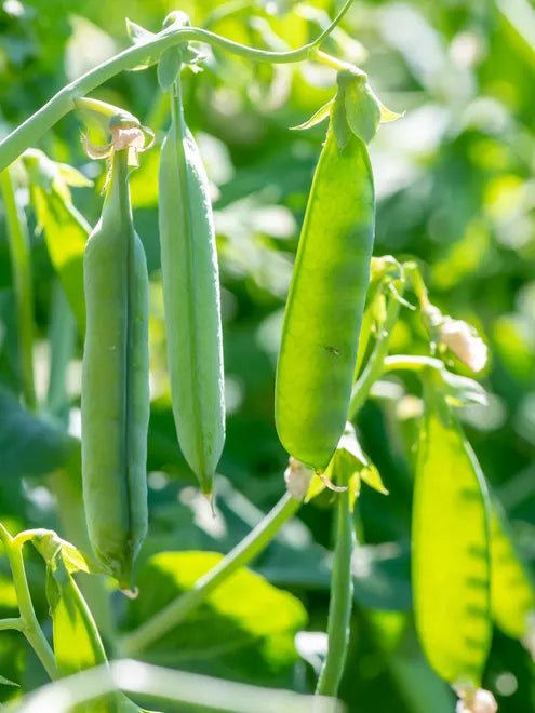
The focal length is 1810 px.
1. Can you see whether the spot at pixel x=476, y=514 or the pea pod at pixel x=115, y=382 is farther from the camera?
the spot at pixel x=476, y=514
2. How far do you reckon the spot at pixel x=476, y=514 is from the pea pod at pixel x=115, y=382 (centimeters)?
10.2 cm
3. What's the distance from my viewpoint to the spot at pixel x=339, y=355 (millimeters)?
352 mm
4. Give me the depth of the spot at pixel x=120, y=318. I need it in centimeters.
34.4 cm
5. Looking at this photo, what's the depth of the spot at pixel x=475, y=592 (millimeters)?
408 mm
